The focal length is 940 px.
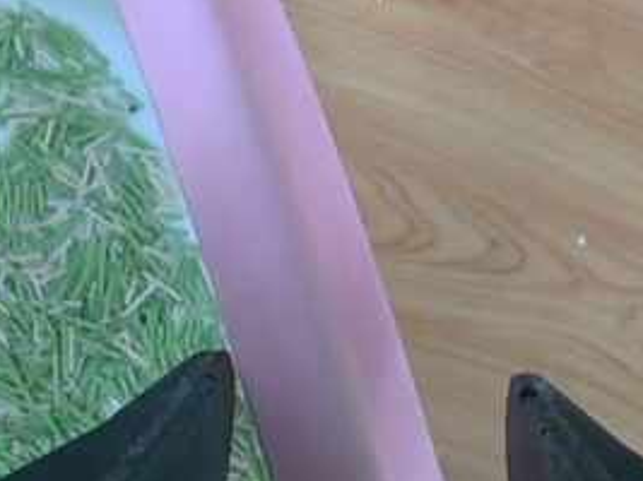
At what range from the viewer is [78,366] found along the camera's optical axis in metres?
0.264

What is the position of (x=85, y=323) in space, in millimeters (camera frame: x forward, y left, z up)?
(266, 66, -23)

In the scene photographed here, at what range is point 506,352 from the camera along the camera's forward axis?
28.5 centimetres

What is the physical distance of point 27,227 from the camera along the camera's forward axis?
10.52 inches

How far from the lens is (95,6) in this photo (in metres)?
0.275

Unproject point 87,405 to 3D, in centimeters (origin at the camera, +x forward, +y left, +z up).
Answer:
(26.2, 6.4, -4.6)

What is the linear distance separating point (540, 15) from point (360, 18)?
5.9cm

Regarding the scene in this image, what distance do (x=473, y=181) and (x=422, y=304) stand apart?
0.042 metres

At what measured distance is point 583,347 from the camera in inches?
11.33

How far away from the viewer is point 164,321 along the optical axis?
0.269m

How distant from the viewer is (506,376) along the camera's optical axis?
0.931 feet

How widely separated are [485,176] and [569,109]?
0.036 metres

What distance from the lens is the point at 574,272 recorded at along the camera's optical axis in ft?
0.955

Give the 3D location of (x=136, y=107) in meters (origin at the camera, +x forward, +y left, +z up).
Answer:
(0.277, 0.053, 0.039)

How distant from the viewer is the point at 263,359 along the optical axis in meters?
0.134

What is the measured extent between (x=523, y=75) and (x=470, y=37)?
0.021 meters

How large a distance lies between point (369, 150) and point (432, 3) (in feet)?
0.173
